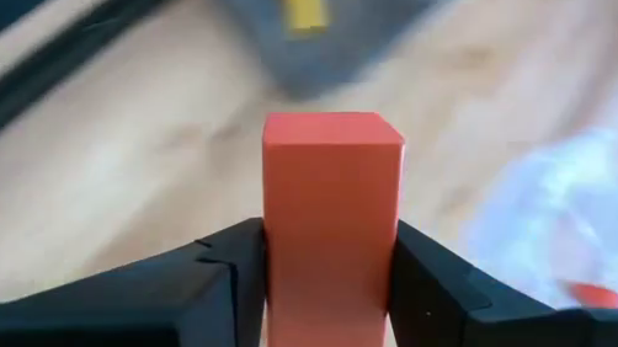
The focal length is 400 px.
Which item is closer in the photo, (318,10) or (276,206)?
(276,206)

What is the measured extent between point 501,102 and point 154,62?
31.8cm

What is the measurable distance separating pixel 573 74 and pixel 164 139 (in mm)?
422

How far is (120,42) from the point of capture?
26.9cm

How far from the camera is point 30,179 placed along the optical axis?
24.0 cm

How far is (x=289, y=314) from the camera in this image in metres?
0.088

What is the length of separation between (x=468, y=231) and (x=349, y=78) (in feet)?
0.566

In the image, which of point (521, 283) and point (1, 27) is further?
point (521, 283)

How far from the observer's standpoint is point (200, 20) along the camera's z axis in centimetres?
29.1

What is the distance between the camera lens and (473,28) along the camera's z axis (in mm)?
391

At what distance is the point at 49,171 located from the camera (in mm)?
245

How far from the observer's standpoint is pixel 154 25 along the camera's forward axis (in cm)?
27.8

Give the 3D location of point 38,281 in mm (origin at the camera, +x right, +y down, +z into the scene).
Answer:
(-168, 67, 237)

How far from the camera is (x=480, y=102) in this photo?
1.262 feet

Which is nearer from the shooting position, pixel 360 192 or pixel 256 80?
pixel 360 192

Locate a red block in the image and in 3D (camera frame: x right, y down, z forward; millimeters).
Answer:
[330,228], at (4, 11, 82)

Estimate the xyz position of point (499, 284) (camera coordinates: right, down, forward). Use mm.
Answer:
(33, 19, 72)

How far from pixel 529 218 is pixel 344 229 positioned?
1.220 feet
